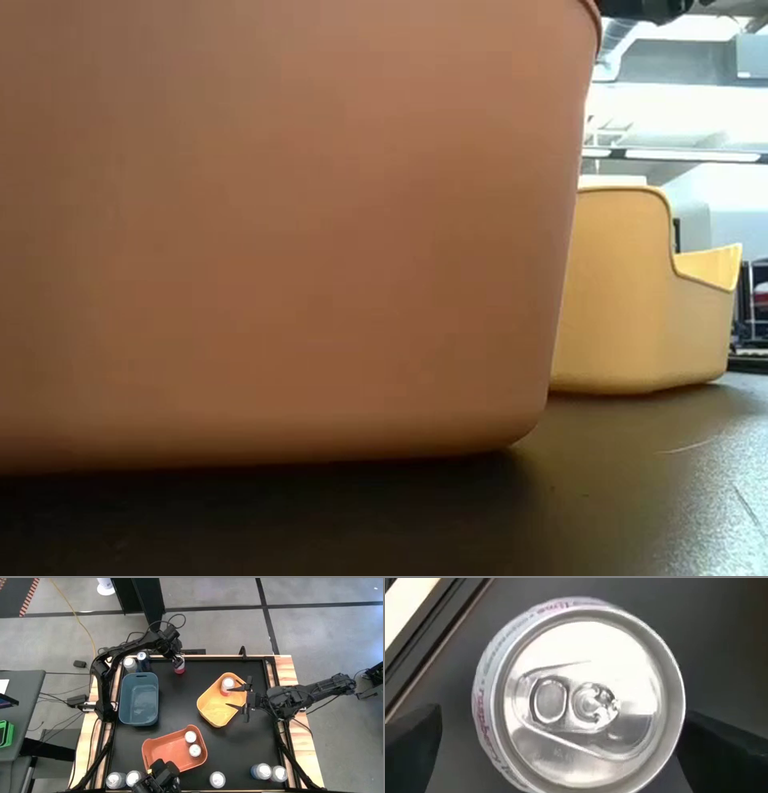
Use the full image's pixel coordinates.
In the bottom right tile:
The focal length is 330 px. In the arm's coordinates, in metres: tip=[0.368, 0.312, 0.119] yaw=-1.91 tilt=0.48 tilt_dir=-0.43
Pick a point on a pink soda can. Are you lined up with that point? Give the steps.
Pink soda can: pixel (578, 700)
Going straight down, the gripper lands at: (558, 723)
Offset right in the image: about 0.006 m
Offset up in the image: about 0.007 m
Image right, in the arm's axes = (cos(yaw), sin(yaw)) = (cos(-1.91), sin(-1.91)) = (-0.333, -0.943)
Image up, in the arm's axes = (-sin(yaw), cos(yaw)) = (0.943, -0.333)
Move = offset right * image right + offset up * image up = 0.006 * (-0.333, -0.943) + 0.007 * (0.943, -0.333) = (0.005, -0.008) m
Goal = tip + move = (0.368, 0.312) + (0.005, -0.008) = (0.373, 0.304) m
Length of the move = sqrt(0.005^2 + (-0.008)^2) = 0.009 m
Lined up (within 0.02 m)? 0.009 < 0.02, so yes
